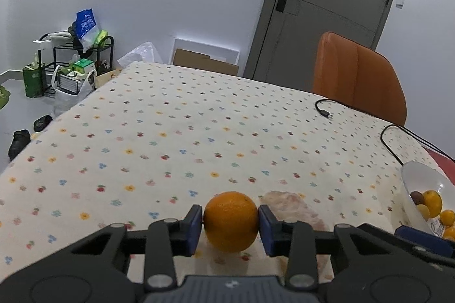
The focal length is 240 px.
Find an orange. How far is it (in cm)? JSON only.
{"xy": [231, 225], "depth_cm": 13.4}
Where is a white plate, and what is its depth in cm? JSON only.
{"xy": [419, 177], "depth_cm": 29.0}
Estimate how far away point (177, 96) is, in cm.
35.7
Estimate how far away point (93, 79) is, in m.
1.36
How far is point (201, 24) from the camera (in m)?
1.49
